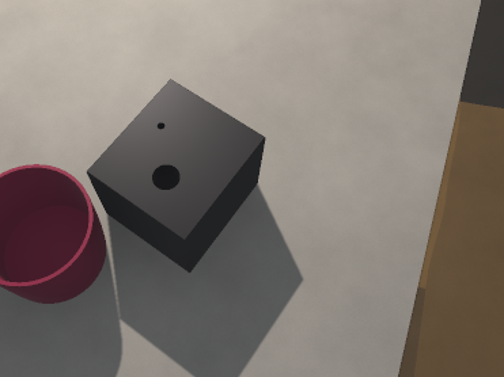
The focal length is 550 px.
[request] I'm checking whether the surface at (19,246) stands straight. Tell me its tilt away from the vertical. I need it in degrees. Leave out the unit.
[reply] 90
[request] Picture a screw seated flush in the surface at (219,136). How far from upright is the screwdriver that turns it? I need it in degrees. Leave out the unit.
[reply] 0
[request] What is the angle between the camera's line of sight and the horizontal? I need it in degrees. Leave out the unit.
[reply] 66
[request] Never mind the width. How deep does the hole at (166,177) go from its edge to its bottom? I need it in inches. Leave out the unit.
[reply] 0.5
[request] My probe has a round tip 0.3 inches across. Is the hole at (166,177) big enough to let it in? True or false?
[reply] True.
